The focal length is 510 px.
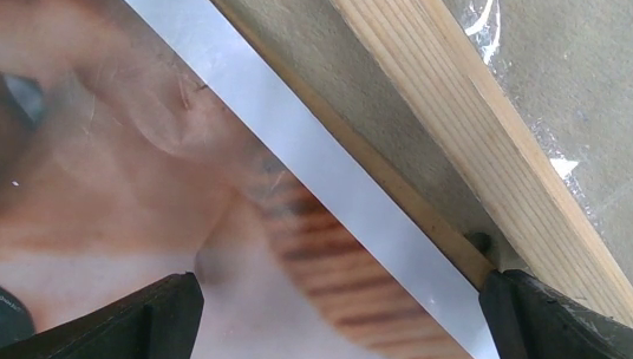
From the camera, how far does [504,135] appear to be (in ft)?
0.386

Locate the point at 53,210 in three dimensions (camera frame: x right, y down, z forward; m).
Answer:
(-0.076, 0.009, 0.156)

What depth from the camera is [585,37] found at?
0.400 feet

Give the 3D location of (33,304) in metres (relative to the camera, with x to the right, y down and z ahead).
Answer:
(-0.089, 0.040, 0.170)

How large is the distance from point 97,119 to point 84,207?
2.8 centimetres

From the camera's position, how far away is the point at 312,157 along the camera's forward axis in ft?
0.454

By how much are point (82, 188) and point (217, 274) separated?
0.045m

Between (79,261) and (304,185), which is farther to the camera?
(79,261)

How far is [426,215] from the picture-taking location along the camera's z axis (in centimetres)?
14.0

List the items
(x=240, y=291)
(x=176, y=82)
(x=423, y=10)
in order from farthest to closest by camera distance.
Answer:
(x=240, y=291) > (x=176, y=82) > (x=423, y=10)

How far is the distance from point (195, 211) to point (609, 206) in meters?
0.119

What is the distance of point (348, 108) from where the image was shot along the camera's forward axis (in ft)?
0.443

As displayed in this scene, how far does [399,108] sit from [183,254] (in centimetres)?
7.7

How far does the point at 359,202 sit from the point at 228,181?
3.7cm

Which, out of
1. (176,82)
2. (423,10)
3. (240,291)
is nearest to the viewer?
(423,10)

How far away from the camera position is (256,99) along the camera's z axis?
0.135m

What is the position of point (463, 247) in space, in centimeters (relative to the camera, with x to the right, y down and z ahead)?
(4.3, 2.0, 14.3)

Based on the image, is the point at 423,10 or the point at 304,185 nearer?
the point at 423,10

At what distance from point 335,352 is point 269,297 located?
0.029m

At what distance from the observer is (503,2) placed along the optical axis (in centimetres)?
12.2

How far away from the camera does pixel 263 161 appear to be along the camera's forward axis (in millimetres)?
141

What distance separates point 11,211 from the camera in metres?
0.158
